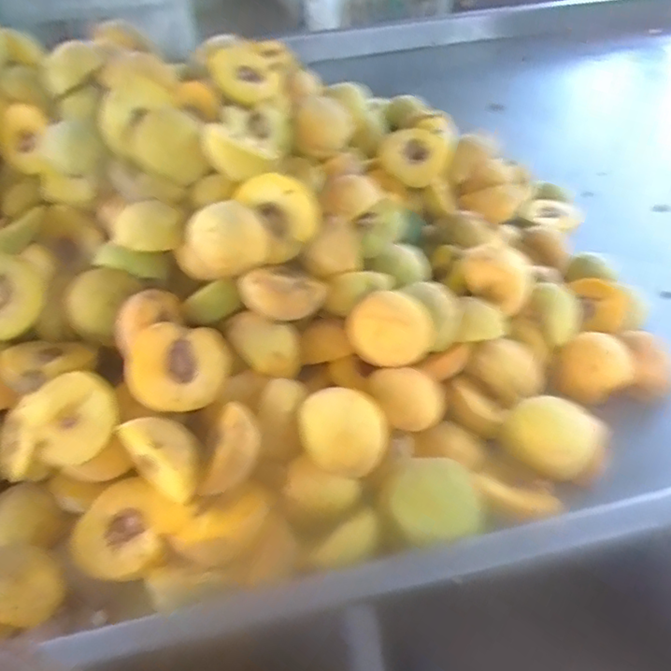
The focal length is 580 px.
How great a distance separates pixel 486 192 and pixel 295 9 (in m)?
2.109

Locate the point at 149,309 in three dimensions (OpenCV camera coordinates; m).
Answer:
(-0.148, -0.020, 0.460)

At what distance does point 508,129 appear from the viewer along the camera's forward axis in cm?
99.4

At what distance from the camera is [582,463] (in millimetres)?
465

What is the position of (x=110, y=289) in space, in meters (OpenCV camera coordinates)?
(-0.192, -0.039, 0.493)

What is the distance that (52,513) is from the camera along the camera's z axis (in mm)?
475

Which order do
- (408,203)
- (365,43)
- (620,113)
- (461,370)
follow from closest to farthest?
1. (461,370)
2. (408,203)
3. (620,113)
4. (365,43)

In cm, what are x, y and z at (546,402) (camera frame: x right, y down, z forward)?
(17.0, 5.4, 46.7)

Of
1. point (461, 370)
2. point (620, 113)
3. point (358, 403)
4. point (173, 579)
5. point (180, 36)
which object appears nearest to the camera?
point (173, 579)

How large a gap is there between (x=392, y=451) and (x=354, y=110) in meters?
0.398

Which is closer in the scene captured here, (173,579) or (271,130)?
(173,579)

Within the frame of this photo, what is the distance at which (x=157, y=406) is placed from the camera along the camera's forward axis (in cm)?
42.6

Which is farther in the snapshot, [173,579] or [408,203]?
[408,203]

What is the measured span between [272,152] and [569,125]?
2.374 ft

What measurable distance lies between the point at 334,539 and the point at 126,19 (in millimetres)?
666

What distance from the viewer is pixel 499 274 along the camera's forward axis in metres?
0.527

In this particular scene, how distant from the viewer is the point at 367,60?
1.172m

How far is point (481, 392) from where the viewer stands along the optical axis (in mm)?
507

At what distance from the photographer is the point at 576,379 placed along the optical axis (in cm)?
52.2

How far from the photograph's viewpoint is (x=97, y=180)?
512mm

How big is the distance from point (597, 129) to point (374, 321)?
77.2 centimetres

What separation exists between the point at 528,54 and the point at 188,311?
110.7 cm

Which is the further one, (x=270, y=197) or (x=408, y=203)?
(x=408, y=203)
